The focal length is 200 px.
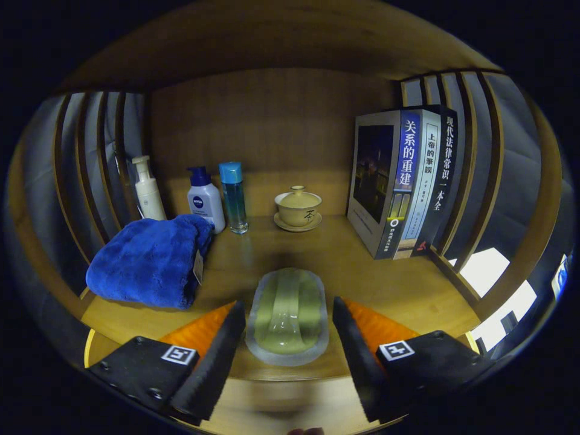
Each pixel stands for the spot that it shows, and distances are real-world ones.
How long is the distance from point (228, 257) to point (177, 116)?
0.346 meters

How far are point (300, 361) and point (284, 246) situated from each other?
0.227 metres

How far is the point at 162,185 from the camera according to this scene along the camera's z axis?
386 mm

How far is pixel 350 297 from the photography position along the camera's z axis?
0.216 metres

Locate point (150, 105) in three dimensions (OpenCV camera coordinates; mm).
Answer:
(-308, -293, 283)

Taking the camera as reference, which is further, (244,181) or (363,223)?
(244,181)

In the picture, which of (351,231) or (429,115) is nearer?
(429,115)

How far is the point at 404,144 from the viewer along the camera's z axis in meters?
0.201

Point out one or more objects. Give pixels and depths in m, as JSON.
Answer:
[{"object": "lidded cup", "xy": [298, 207], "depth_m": 0.330}, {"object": "counter", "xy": [379, 283], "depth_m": 0.235}, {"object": "pale green packet", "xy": [288, 315], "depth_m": 0.137}, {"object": "folded blue towel", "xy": [150, 259], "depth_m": 0.189}]

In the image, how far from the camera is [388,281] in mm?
238

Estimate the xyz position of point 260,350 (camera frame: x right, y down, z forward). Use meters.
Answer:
(-0.023, 0.118, 0.119)

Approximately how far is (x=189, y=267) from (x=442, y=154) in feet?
1.202

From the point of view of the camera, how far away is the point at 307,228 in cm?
35.9

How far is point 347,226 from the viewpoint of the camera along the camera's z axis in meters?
0.393

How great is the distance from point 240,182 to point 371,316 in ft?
0.960

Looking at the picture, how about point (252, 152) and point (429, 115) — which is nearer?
point (429, 115)

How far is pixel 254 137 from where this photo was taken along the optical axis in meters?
0.357

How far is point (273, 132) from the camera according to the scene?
354 mm
